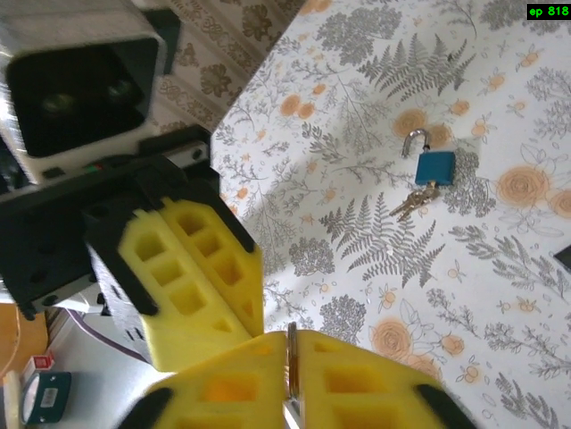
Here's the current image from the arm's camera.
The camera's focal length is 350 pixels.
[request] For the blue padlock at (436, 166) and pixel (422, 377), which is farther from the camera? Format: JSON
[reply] {"result": "blue padlock at (436, 166)"}
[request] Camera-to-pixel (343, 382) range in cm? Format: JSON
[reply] {"result_cm": 7}
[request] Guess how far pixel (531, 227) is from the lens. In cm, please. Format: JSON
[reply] {"result_cm": 31}
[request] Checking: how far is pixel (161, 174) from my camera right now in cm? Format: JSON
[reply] {"result_cm": 14}
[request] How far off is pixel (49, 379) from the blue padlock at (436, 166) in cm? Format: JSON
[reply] {"result_cm": 76}
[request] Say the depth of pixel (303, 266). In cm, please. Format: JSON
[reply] {"result_cm": 45}
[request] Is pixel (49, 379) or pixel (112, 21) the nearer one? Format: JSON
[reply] {"result": "pixel (112, 21)"}
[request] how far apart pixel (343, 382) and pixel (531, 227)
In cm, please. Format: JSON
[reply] {"result_cm": 32}
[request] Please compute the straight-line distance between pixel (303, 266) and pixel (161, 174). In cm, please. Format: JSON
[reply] {"result_cm": 32}
